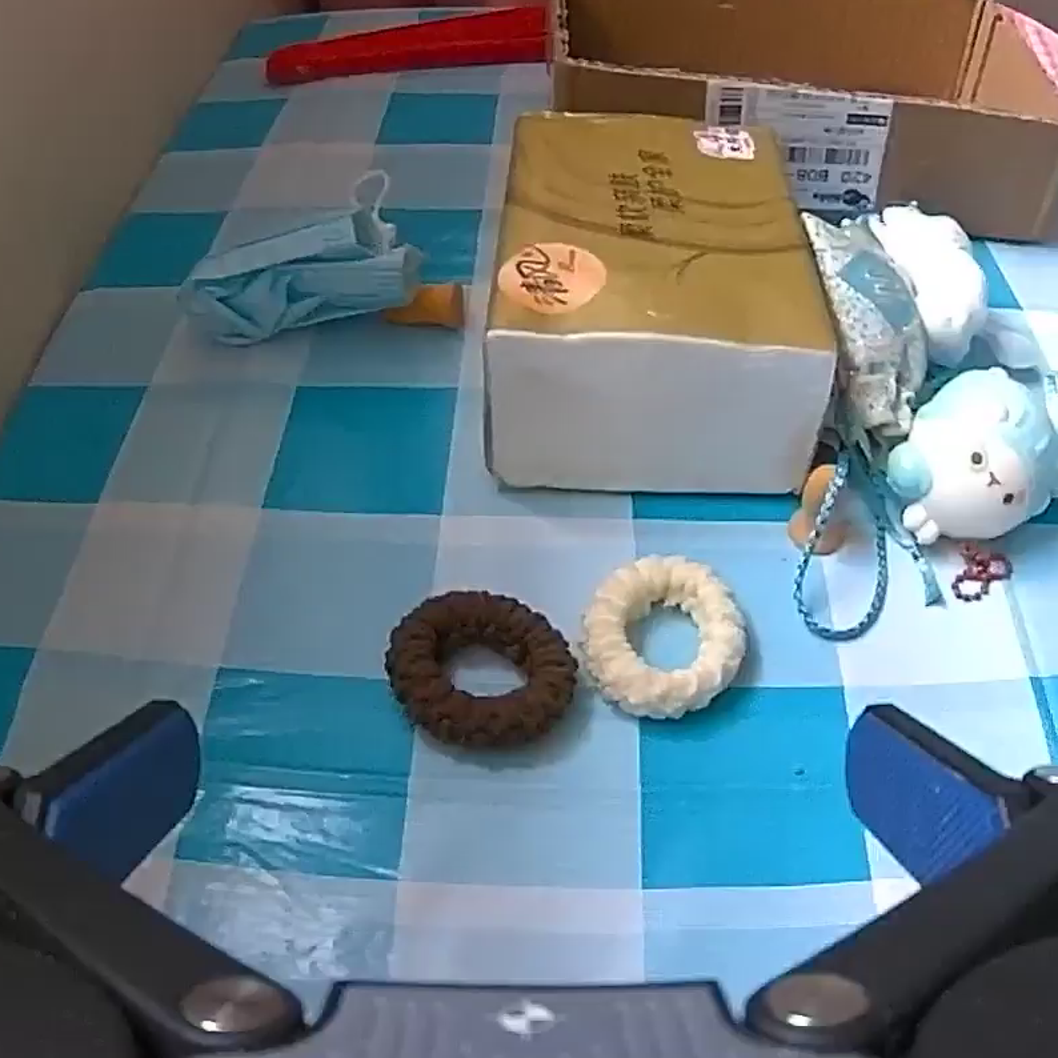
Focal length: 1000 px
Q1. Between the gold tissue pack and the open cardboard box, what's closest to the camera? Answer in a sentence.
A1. Comparing how far the gold tissue pack and the open cardboard box are from the camera, the nearer is the gold tissue pack.

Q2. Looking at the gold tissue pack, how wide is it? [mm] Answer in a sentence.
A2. The gold tissue pack is approximately 95 mm in width.

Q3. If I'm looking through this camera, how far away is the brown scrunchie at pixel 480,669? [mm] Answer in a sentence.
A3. The camera sees the brown scrunchie at pixel 480,669 at a depth of 258 mm.

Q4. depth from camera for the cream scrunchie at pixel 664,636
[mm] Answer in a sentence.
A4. The cream scrunchie at pixel 664,636 has a depth from the camera of 266 mm.

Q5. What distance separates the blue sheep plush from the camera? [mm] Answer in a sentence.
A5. Relative to the camera, the blue sheep plush sits at a depth of 258 mm.

